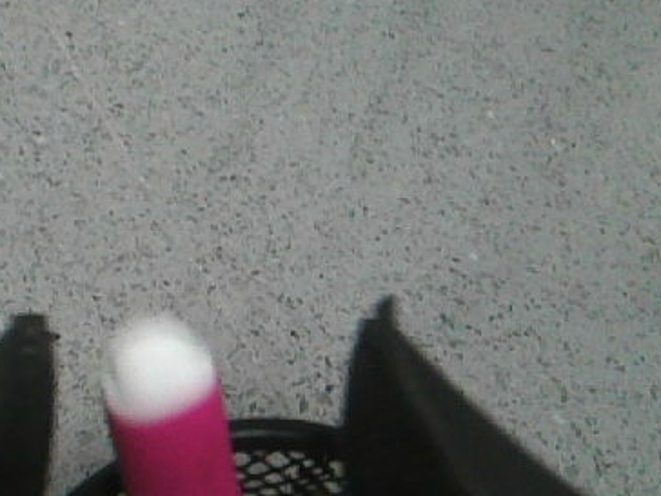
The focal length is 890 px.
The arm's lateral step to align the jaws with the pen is 4 mm to the left.
